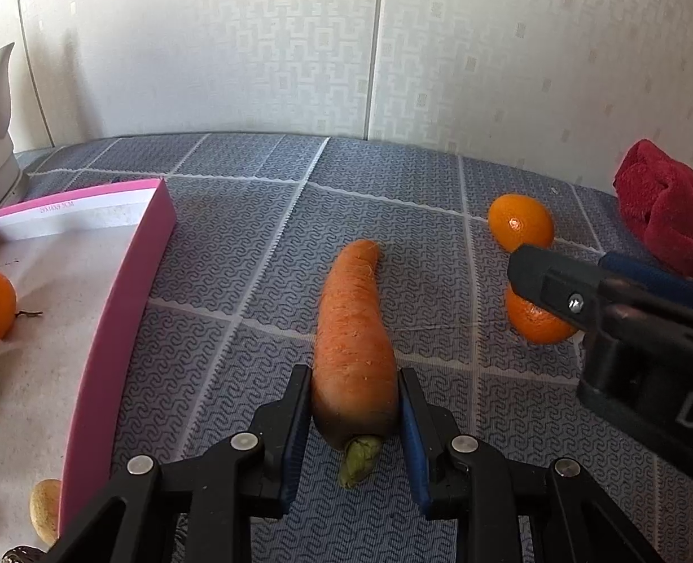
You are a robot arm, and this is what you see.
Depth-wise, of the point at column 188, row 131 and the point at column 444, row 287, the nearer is the point at column 444, row 287.
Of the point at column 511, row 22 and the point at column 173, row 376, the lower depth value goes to the point at column 173, row 376.
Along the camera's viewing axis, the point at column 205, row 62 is 22.8 centimeters out.
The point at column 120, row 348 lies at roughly 11.9 centimeters from the camera.
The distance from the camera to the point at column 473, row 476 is 6.3 centimeters.
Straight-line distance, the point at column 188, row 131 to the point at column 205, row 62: 7.1 centimeters.
